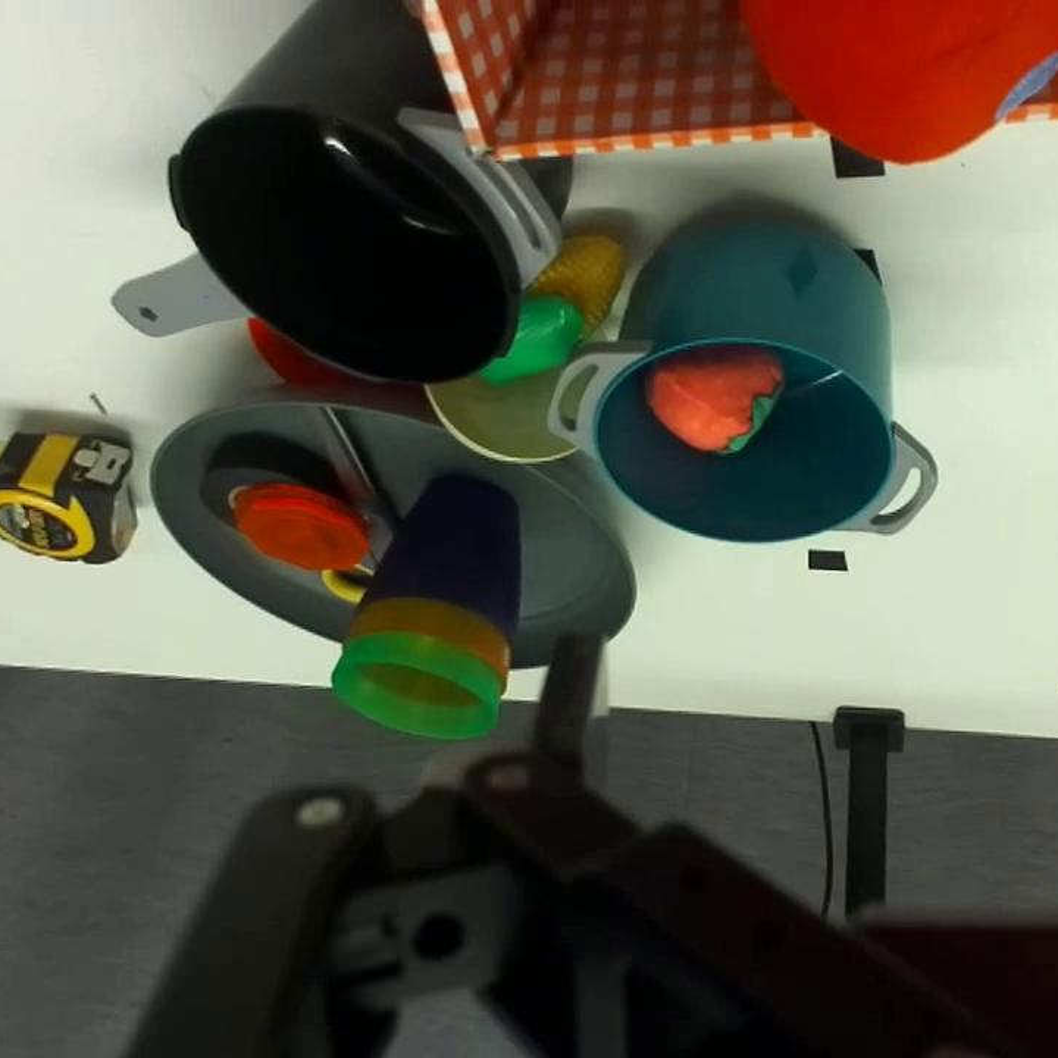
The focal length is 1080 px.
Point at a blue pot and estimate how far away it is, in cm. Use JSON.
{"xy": [767, 284], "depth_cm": 38.5}
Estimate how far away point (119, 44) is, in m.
0.394
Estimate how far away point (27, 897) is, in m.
1.058
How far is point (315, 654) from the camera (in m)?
0.743
